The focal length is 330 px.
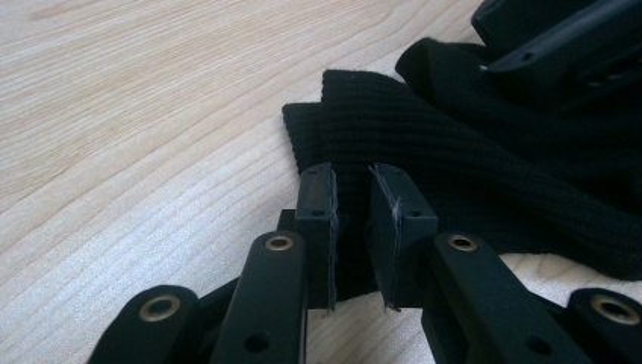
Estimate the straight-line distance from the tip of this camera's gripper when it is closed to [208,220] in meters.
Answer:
0.050

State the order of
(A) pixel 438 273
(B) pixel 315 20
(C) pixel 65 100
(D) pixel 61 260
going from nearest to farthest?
(A) pixel 438 273, (D) pixel 61 260, (C) pixel 65 100, (B) pixel 315 20

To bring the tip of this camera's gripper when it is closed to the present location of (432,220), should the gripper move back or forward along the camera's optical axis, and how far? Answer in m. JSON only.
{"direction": "back", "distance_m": 0.045}

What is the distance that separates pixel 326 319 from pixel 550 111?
112 mm

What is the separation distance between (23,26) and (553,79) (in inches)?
8.75

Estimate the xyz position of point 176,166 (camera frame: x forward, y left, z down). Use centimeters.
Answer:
(12.6, 5.5, -0.6)

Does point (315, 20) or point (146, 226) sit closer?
point (146, 226)

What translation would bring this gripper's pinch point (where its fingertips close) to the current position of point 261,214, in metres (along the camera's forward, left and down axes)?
(0.005, 0.031, 0.004)

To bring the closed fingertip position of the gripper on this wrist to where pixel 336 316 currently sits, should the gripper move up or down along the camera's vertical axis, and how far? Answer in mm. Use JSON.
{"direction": "down", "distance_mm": 35}

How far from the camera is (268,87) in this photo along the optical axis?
144mm

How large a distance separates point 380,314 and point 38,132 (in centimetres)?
14.7

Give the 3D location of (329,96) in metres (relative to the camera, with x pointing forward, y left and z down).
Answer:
(0.108, -0.003, -0.028)

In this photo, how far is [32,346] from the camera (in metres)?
0.097

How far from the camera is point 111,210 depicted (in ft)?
0.383

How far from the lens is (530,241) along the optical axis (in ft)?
0.362

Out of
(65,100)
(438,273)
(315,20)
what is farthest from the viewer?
(315,20)

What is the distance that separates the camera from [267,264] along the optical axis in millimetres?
61

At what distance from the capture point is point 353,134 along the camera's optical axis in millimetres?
106

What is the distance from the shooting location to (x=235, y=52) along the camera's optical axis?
15.3cm

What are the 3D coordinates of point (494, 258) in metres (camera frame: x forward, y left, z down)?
(0.062, -0.033, 0.014)

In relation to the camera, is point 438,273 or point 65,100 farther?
point 65,100

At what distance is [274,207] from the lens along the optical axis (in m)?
0.120

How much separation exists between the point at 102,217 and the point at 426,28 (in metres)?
0.166

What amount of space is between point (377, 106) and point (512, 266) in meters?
0.067

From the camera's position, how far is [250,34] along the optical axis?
6.24 inches

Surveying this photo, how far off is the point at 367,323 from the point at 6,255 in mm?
121

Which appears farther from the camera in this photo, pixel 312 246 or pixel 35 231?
pixel 35 231
